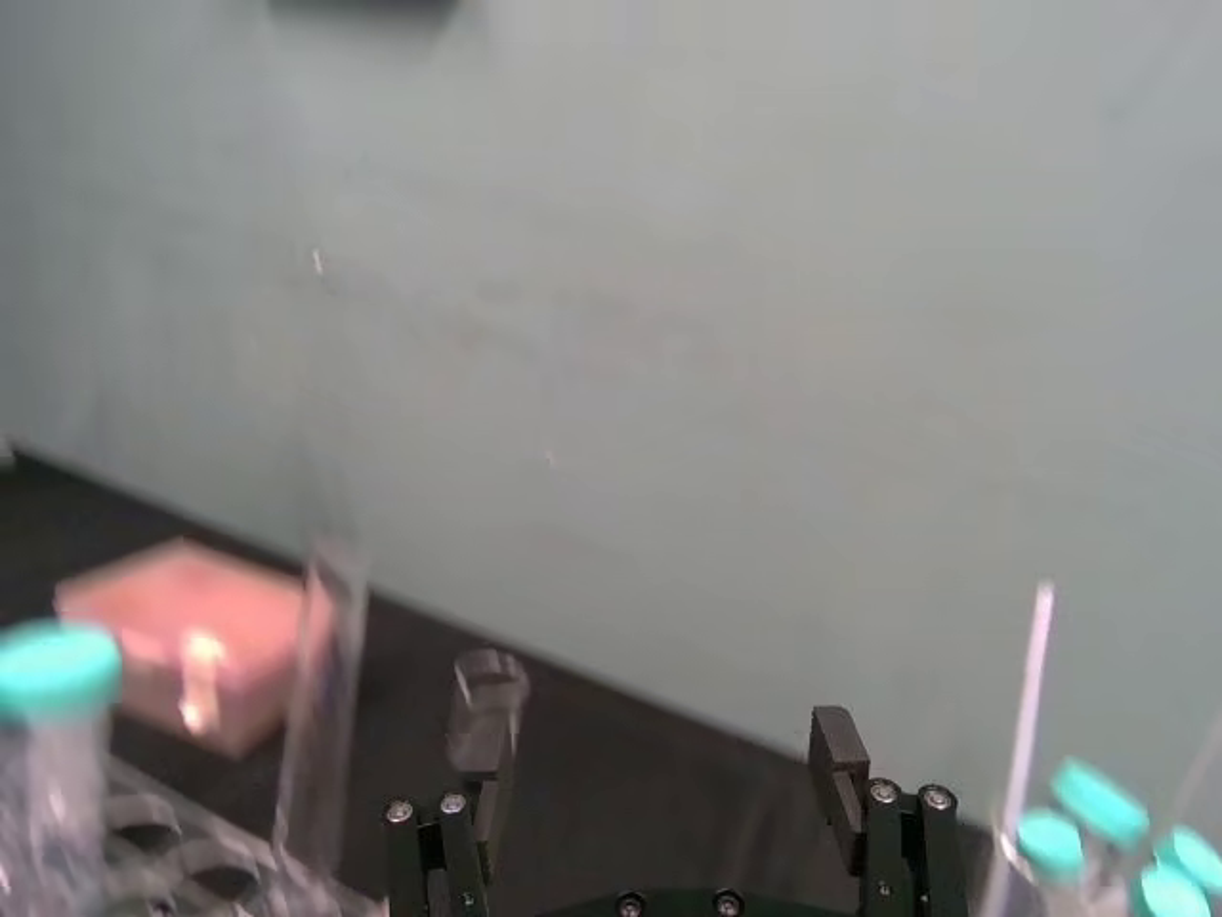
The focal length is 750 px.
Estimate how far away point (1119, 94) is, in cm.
58.3
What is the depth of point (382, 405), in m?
0.876
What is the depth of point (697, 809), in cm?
42.3
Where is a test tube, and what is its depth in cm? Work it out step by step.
Location: (308, 835)
Opposite edges: (287, 726), (350, 732)
Span in pixels = sqrt((350 - 287)**2 + (732 - 726)**2) = 63 px
Physical span ~ 1.8 cm
Depth = focal length * physical span / span in pixels = 750 * 1.8 / 63 = 21.4 cm
